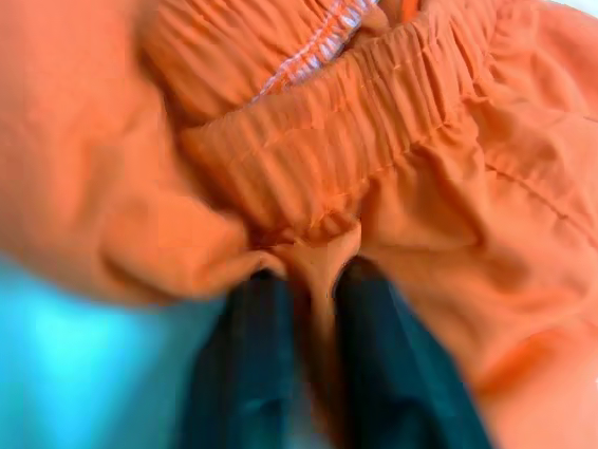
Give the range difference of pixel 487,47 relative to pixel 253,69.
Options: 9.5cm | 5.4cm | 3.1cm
3.1cm
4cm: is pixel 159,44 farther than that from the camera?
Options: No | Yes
Yes
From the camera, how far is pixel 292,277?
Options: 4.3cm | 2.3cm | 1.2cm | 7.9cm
7.9cm
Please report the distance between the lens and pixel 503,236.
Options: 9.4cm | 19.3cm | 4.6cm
9.4cm
